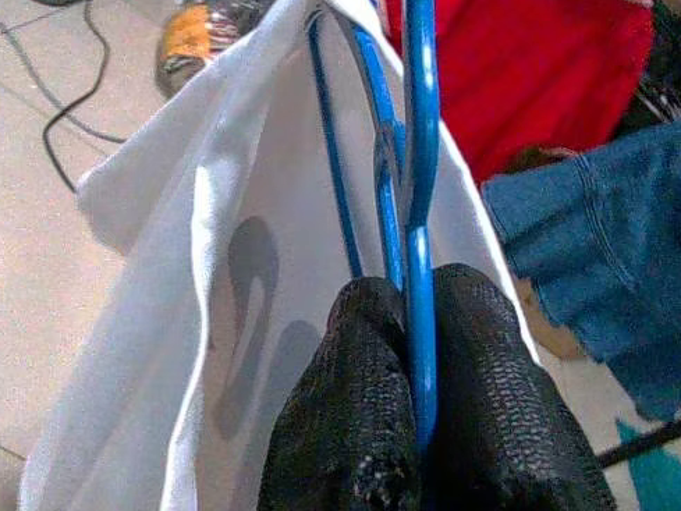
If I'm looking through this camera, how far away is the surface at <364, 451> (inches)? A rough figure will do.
2
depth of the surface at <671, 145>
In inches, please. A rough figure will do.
24
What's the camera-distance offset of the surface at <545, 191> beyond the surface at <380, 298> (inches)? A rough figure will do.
23
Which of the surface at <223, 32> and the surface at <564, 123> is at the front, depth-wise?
surface at <564, 123>
